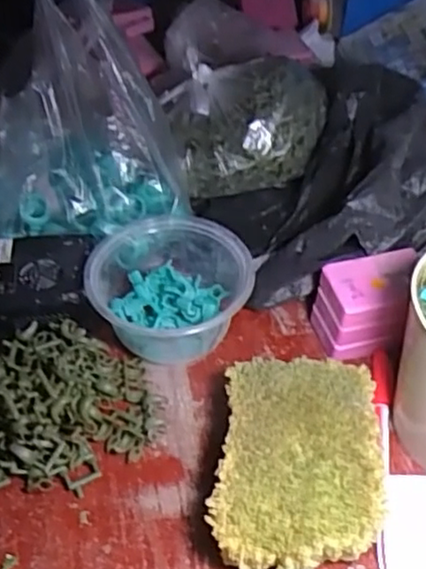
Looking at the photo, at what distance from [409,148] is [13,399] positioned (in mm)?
345

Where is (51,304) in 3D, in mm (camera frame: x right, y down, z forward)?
(-113, 14, 457)

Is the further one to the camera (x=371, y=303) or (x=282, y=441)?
(x=371, y=303)

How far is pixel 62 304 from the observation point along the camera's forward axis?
46.2 cm

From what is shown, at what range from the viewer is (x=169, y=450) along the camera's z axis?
42.9 cm

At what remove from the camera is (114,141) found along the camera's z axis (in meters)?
0.51

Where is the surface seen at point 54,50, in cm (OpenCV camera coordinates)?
(-11.2, -16.4, 46.5)

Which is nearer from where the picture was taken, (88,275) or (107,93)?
(88,275)

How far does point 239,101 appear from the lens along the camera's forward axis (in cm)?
55.2

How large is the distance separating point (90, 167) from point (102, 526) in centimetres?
26.5

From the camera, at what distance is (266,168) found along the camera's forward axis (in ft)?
1.79

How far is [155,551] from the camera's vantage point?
380 mm

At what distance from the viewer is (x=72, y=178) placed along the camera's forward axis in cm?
50.8

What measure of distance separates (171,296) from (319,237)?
0.11m

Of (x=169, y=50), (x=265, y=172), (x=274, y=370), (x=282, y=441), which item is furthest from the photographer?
(x=169, y=50)

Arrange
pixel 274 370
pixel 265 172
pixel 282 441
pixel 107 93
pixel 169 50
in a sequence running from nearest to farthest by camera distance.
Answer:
pixel 282 441 < pixel 274 370 < pixel 107 93 < pixel 265 172 < pixel 169 50

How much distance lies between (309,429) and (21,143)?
29.3cm

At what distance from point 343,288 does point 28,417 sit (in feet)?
0.74

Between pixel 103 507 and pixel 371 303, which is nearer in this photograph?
pixel 103 507

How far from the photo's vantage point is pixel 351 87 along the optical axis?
574mm

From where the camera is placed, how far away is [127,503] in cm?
40.2

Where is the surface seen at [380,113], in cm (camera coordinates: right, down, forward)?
(13.3, -13.6, 53.7)

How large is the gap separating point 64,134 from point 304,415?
27.9 cm
